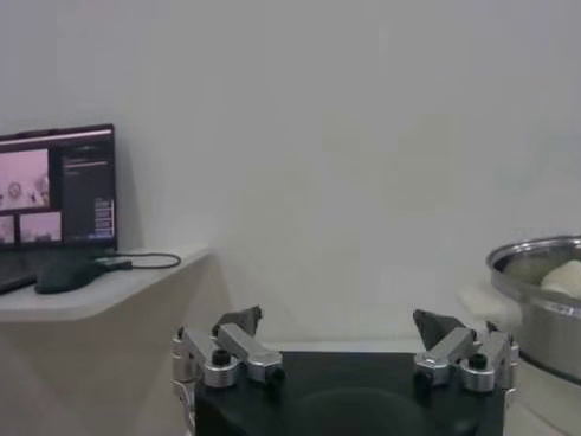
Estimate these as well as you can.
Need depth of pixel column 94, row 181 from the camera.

81.6 cm

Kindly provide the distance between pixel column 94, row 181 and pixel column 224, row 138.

27.9 cm

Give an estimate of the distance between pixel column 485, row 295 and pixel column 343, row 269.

38.3 cm

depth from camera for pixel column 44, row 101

87.6 cm

